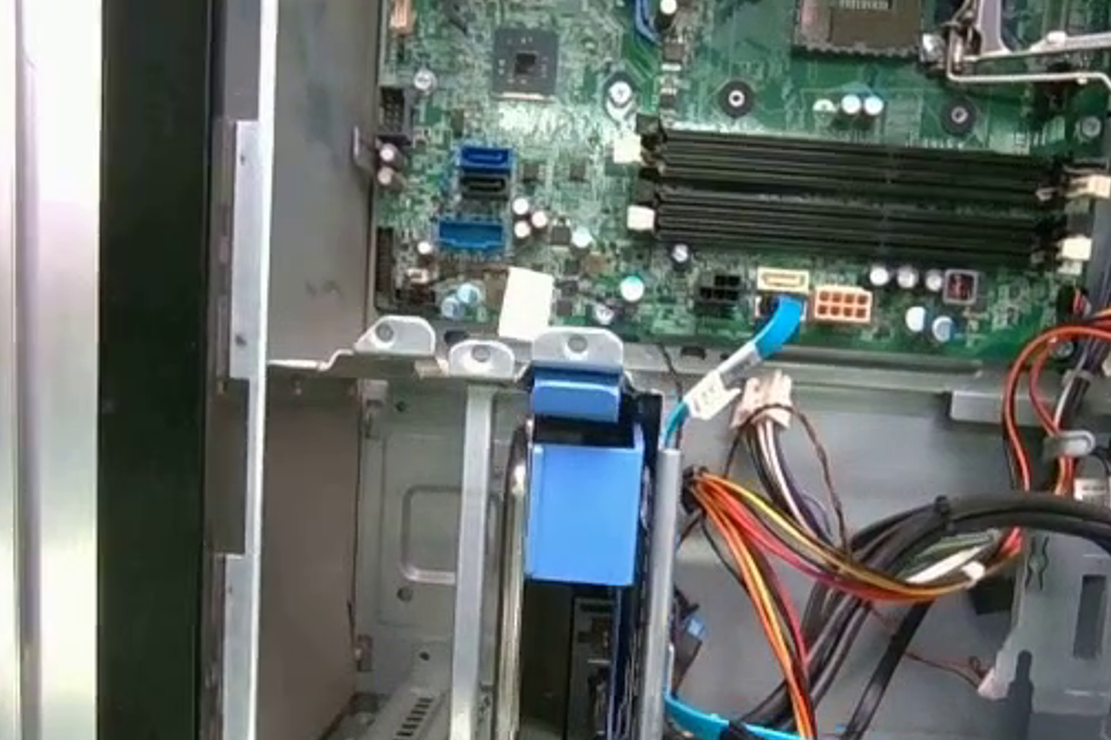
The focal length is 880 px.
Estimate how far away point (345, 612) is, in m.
0.31
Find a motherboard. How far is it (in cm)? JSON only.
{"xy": [679, 140], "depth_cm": 29.3}
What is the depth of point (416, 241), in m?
0.30
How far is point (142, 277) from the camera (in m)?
0.15
